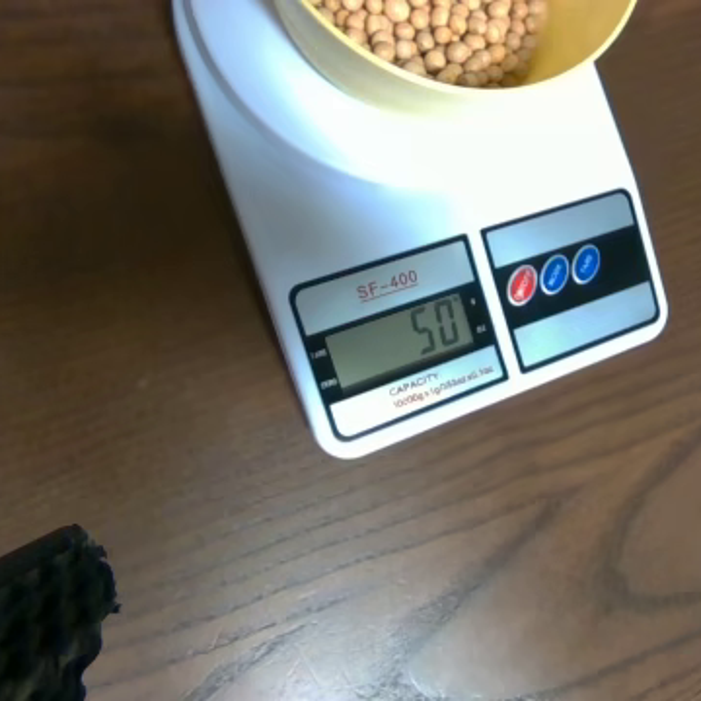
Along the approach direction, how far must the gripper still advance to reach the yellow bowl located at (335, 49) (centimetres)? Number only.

11.2

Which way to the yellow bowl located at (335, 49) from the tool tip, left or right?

left

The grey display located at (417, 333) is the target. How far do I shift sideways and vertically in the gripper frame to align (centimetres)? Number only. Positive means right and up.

(0.1, -2.0)

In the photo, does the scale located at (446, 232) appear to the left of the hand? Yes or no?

No

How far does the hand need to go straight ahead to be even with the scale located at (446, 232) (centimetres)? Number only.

15.0

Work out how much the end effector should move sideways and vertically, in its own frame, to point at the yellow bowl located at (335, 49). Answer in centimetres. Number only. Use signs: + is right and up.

(-2.0, 7.0)

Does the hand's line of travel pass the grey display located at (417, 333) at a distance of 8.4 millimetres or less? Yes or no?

No

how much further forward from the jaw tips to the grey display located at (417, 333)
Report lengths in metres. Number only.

0.131

